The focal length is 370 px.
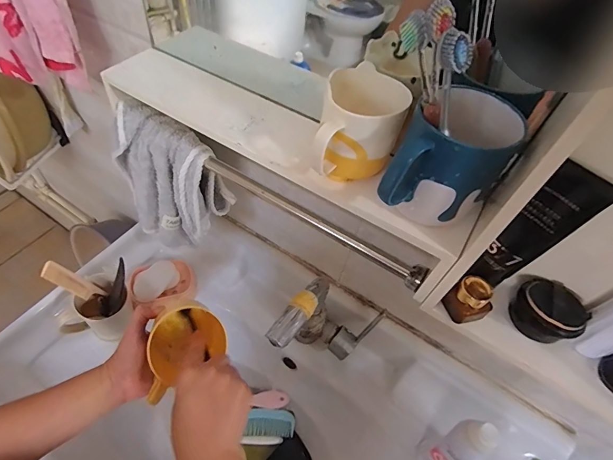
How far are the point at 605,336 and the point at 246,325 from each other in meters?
0.53

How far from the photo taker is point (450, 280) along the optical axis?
38.1 cm

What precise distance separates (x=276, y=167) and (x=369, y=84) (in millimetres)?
127

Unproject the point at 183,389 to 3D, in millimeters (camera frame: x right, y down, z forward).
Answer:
(-114, 147, 331)

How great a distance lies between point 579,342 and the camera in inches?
15.90

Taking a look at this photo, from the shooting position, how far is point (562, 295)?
1.319ft

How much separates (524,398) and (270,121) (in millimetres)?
551

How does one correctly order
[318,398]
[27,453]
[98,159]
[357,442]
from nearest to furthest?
[27,453] < [357,442] < [318,398] < [98,159]

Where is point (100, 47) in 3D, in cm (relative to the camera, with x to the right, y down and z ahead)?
(-35.0, -31.0, 59.6)

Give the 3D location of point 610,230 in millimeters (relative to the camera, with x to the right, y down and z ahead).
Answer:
(271, 0, 363)

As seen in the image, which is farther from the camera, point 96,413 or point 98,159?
point 98,159

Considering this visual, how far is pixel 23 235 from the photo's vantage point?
1604mm

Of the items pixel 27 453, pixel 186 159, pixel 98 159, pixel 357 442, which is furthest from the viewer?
pixel 98 159

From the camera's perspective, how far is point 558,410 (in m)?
0.58

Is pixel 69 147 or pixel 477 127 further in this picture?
pixel 69 147

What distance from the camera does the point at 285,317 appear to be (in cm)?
45.4

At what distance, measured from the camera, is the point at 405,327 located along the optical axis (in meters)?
0.64

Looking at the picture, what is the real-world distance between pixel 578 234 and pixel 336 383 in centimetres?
45.3

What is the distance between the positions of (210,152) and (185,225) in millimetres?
151

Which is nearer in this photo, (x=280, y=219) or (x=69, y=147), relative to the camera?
(x=280, y=219)

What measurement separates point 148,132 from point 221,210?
0.17 meters

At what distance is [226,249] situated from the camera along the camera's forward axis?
2.404 ft

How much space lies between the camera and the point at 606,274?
0.39m
